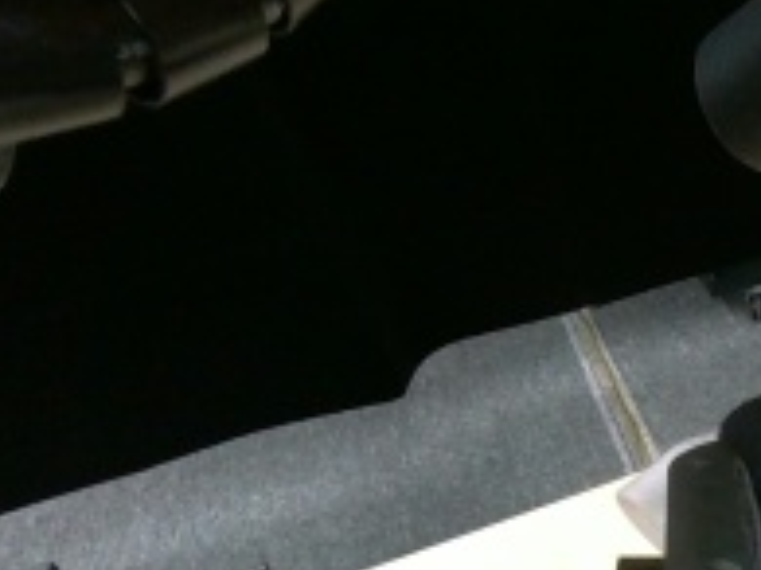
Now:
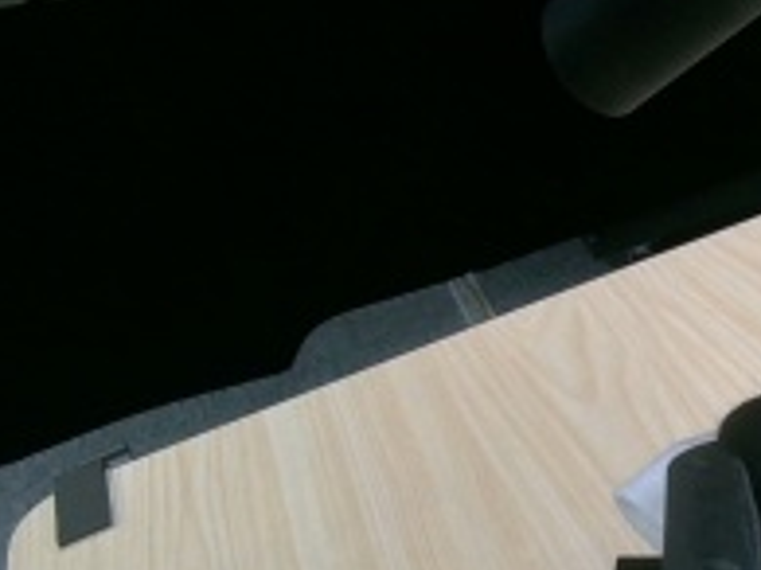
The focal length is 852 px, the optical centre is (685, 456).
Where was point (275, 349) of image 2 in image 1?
[390, 374]
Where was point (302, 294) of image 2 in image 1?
[421, 323]
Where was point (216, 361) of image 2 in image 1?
[333, 384]
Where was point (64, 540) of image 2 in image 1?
out of view
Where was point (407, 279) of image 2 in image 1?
[524, 311]
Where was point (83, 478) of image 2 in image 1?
out of view
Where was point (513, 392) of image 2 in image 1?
hidden
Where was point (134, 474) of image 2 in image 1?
out of view
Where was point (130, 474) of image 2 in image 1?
out of view
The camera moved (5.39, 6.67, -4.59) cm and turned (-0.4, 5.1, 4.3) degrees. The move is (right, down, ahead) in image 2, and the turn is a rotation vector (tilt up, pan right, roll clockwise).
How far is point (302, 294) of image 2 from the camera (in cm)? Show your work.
Same point in image 1: (421, 323)
Lens distortion: small
Corrected for the turn = (421, 323) rotated by (0.4, -5.1, -4.3) degrees = (325, 336)
Shift in y = 336 − 294 = 42 px
Pixels from centre = 336 − 456 = -120 px
Depth = (focal length × move down − pixels from centre × move ahead) / shift = (852 × 6.67 − (-120) × (-4.59)) / 42 = (5682.84 − 550.8) / 42 = 5132.04 / 42 = 122.2 cm
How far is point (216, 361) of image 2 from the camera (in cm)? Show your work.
Same point in image 1: (333, 384)
Lens distortion: small
Corrected for the turn = (333, 384) rotated by (0.4, -5.1, -4.3) degrees = (235, 405)
Shift in y = 405 − 361 = 44 px
Pixels from centre = 405 − 456 = -51 px
Depth = (focal length × move down − pixels from centre × move ahead) / shift = (852 × 6.67 − (-51) × (-4.59)) / 44 = (5682.84 − 234.09) / 44 = 5448.75 / 44 = 123.8 cm
